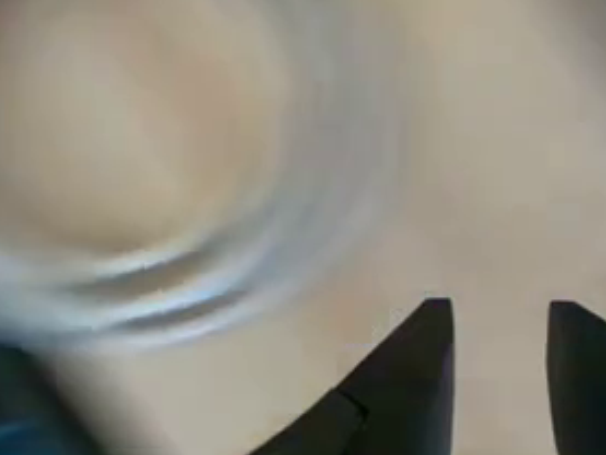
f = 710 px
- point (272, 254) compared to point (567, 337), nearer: point (567, 337)
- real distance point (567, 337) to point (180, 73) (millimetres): 169
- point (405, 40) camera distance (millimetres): 214
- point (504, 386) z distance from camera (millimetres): 219
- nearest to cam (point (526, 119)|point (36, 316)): point (526, 119)
